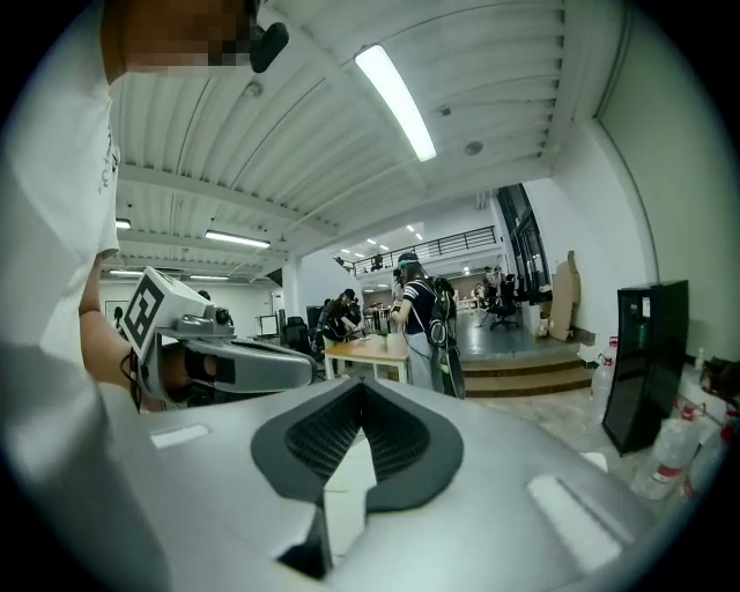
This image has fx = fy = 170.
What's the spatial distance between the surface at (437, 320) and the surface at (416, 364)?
0.39 metres

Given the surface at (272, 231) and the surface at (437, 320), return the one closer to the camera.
the surface at (437, 320)

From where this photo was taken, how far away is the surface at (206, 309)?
0.15 metres

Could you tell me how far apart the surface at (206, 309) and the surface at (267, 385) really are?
0.12 metres

